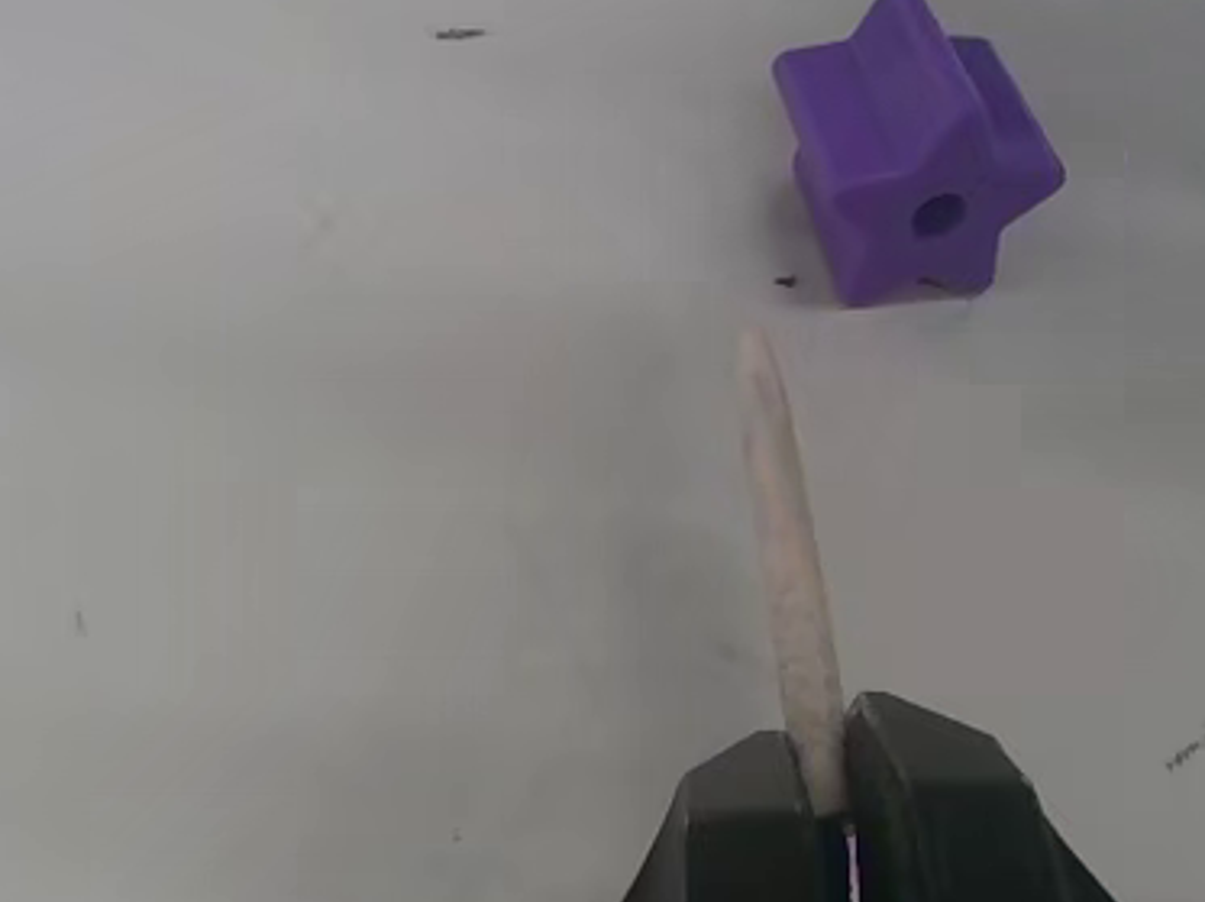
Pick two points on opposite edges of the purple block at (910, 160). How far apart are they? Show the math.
Physical size ~ 3.8 cm
Edge pixels: (840, 44), (985, 285)
Size in pixels = sqrt((985 - 840)**2 + (285 - 44)**2) = 281 px
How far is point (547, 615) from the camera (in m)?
0.140
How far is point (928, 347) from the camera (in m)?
0.168
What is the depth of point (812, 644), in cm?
11.3
